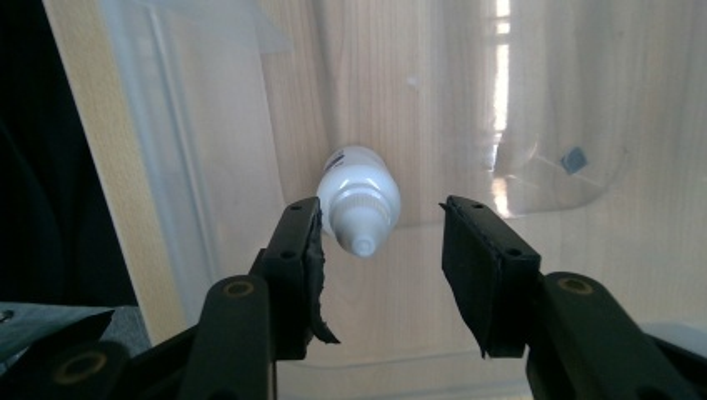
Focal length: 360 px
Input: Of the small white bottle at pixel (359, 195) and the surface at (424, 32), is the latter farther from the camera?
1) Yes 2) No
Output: 1)
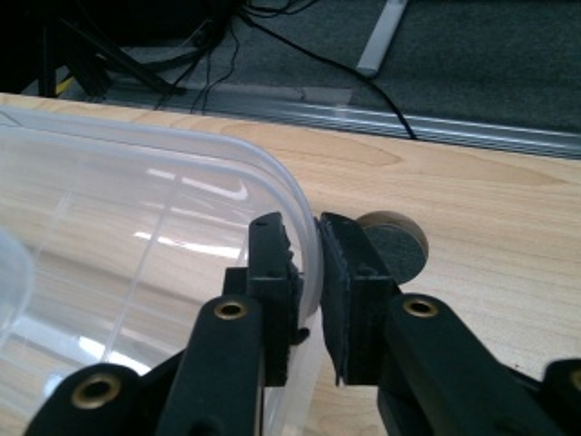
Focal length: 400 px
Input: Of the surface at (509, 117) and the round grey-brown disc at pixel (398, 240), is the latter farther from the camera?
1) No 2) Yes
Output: 1)
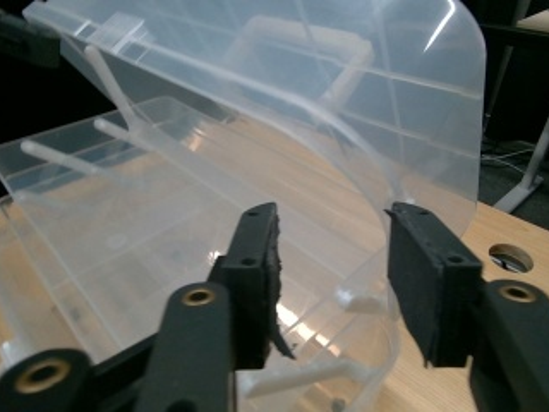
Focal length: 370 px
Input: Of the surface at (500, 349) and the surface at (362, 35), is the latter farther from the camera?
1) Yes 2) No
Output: 1)
